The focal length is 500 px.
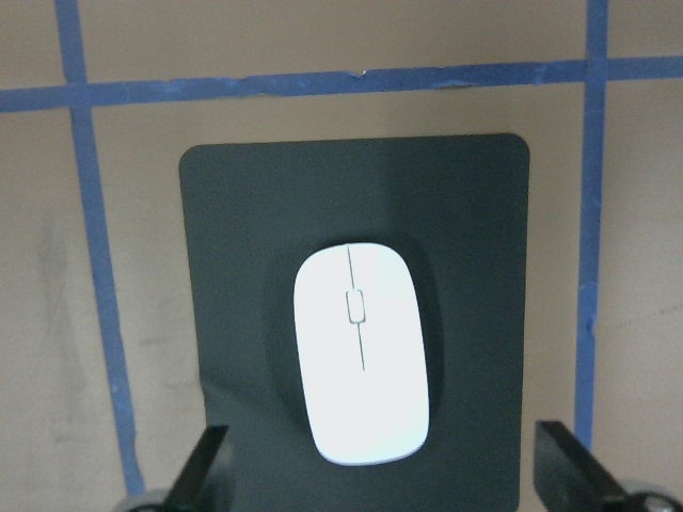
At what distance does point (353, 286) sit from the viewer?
0.736 ft

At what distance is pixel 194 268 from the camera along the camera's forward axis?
0.789 feet

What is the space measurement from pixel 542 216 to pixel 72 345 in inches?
9.48

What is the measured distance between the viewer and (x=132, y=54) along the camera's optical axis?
0.22 m

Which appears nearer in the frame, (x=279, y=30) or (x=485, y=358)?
(x=279, y=30)

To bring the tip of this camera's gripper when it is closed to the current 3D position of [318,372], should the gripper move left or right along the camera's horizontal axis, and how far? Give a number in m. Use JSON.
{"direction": "left", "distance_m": 0.023}

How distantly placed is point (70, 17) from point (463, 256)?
0.21m

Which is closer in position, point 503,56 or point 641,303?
point 503,56

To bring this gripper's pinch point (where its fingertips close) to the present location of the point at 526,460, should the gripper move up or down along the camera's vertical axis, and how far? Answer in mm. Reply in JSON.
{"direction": "down", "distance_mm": 52}

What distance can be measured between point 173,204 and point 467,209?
0.14 meters

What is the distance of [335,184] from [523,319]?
11.6 cm

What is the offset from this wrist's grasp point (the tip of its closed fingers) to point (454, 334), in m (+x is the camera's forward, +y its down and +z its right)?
(0.091, -0.018, 0.044)

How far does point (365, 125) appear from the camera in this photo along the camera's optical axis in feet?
0.76

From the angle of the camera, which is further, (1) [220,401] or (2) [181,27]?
(1) [220,401]

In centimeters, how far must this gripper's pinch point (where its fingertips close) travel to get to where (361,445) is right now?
9.0

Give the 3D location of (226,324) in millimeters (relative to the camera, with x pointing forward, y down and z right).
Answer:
(246, 34, -58)

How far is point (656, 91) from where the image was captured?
0.23 m

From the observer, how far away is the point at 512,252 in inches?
9.59

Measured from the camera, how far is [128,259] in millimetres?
239

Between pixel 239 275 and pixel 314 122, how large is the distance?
82 millimetres

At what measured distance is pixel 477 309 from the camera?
0.816 ft

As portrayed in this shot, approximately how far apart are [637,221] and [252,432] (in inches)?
8.71

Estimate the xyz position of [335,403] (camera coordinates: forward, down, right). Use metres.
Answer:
(0.234, 0.070, -0.004)

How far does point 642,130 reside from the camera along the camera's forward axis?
235 mm

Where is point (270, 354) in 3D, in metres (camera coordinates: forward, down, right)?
(0.250, 0.050, -0.037)
